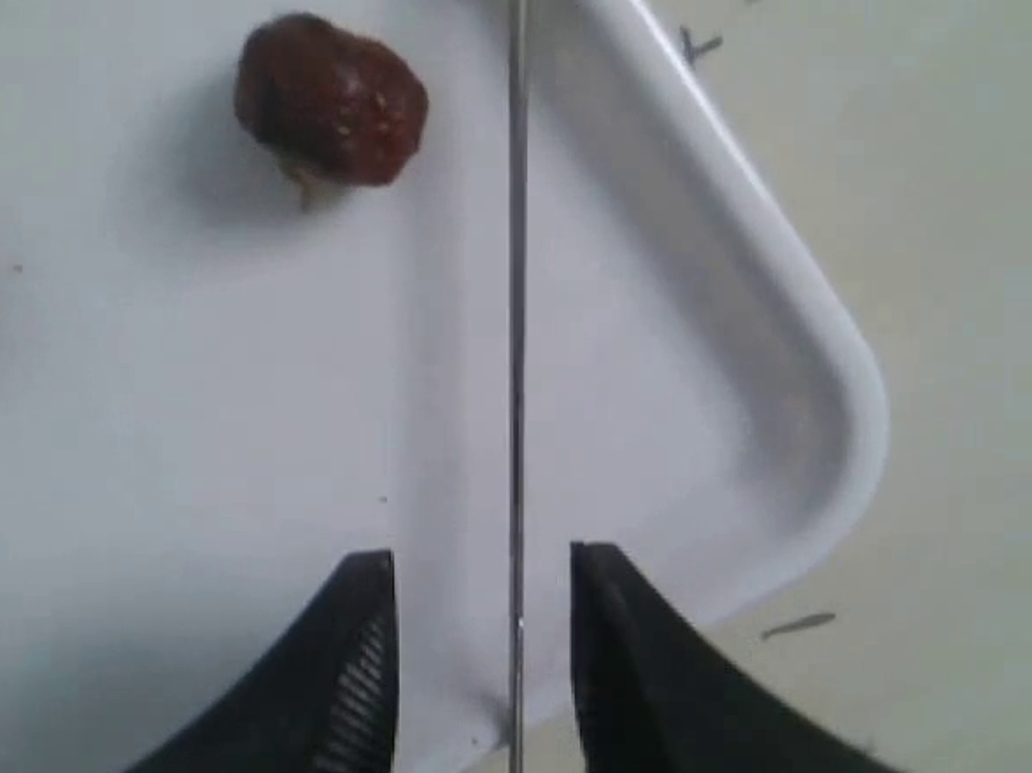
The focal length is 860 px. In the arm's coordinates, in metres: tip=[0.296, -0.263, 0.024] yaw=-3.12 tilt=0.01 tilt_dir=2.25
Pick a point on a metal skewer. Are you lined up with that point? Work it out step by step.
Metal skewer: at (516, 349)
Spot straight below the gripper: (476, 491)
Gap right in the image ≈ 0.007 m
Gap up in the image ≈ 0.026 m
Image right, in the arm's axes = (cos(yaw), sin(yaw)) = (cos(-3.12), sin(-3.12)) = (-1.000, -0.022)
Image up, in the arm's axes = (-sin(yaw), cos(yaw)) = (0.022, -1.000)
Move = gap right × image right + gap up × image up = 0.007 × (-1.000, -0.022) + 0.026 × (0.022, -1.000) = (-0.006, -0.026) m
New position = tip + move = (0.296, -0.263) + (-0.006, -0.026) = (0.290, -0.289) m
Distance to move = √((-0.006)² + (-0.026)²) = 0.027 m
Lined up (within 0.02 m)? 0.027 ≥ 0.02, so no
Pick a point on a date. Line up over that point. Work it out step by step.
Date: at (332, 97)
Spot straight below the gripper: (476, 491)
Gap right in the image ≈ -0.020 m
Gap up in the image ≈ 0.067 m
Image right, in the arm's axes = (cos(yaw), sin(yaw)) = (cos(-3.12), sin(-3.12)) = (-1.000, -0.022)
Image up, in the arm's axes = (-sin(yaw), cos(yaw)) = (0.022, -1.000)
Move = gap right × image right + gap up × image up = -0.020 × (-1.000, -0.022) + 0.067 × (0.022, -1.000) = (0.021, -0.067) m
New position = tip + move = (0.296, -0.263) + (0.021, -0.067) = (0.317, -0.330) m
Distance to move = √(0.021² + (-0.067)²) = 0.070 m
Lined up already (within 0.02 m)? 0.070 ≥ 0.02, so no
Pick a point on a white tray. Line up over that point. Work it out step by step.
White tray: at (174, 439)
Spot straight below the gripper: (476, 491)
Gap right in the image ≈ -0.053 m
Gap up in the image ≈ 0.010 m
Image right, in the arm's axes = (cos(yaw), sin(yaw)) = (cos(-3.12), sin(-3.12)) = (-1.000, -0.022)
Image up, in the arm's axes = (-sin(yaw), cos(yaw)) = (0.022, -1.000)
Move = gap right × image right + gap up × image up = -0.053 × (-1.000, -0.022) + 0.010 × (0.022, -1.000) = (0.053, -0.009) m
New position = tip + move = (0.296, -0.263) + (0.053, -0.009) = (0.349, -0.272) m
Distance to move = √(0.053² + (-0.009)²) = 0.054 m
Lined up already (within 0.02 m)? 0.054 ≥ 0.02, so no
